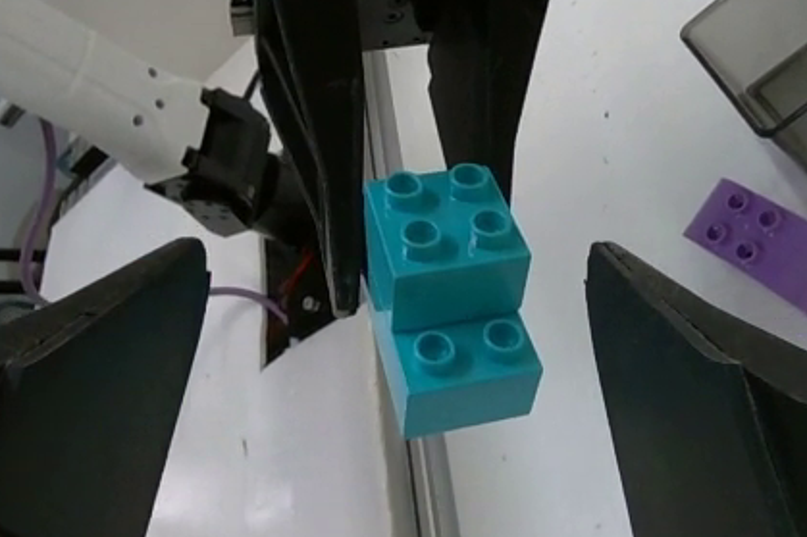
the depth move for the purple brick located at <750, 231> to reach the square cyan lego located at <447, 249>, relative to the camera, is closer
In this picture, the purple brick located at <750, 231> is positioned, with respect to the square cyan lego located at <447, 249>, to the right.
